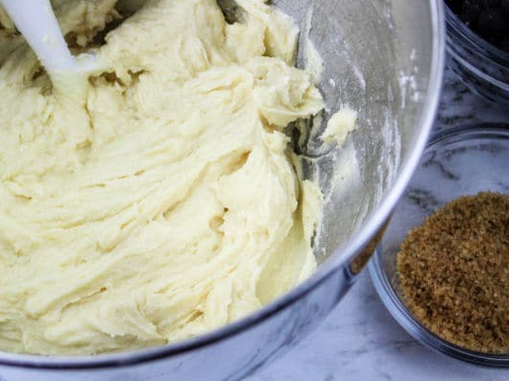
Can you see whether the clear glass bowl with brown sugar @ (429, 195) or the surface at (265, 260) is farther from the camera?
clear glass bowl with brown sugar @ (429, 195)
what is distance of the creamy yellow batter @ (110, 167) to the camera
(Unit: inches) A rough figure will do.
19
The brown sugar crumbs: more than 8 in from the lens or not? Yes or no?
yes
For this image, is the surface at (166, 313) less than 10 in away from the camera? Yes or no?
no
